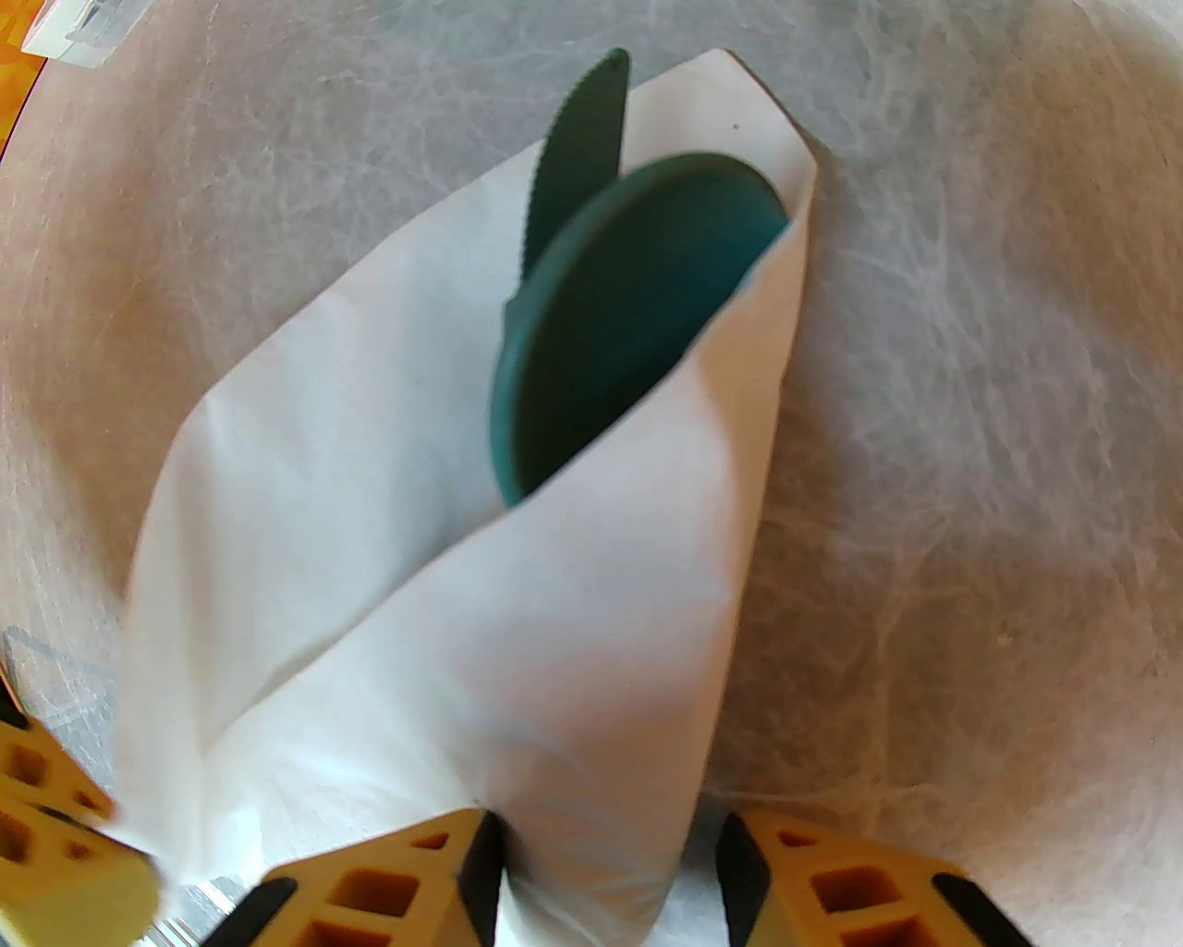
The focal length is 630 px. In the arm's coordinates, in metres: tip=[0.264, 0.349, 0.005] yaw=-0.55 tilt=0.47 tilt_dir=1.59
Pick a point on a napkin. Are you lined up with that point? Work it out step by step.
Napkin: at (359, 649)
Spot straight below the gripper: (615, 819)
Offset right in the picture ≈ -0.047 m
Offset up in the picture ≈ 0.024 m
Picture right, in the arm's axes = (cos(yaw), sin(yaw)) = (cos(-0.55), sin(-0.55)) = (0.853, -0.523)
Picture up, in the arm's axes = (-sin(yaw), cos(yaw)) = (0.523, 0.853)
Move = offset right × picture right + offset up × picture up = -0.047 × (0.853, -0.523) + 0.024 × (0.523, 0.853) = (-0.028, 0.045) m
New position = tip + move = (0.264, 0.349) + (-0.028, 0.045) = (0.236, 0.394) m
Distance to move = √((-0.028)² + 0.045²) = 0.053 m
Lined up (within 0.02 m)? 0.053 ≥ 0.02, so no
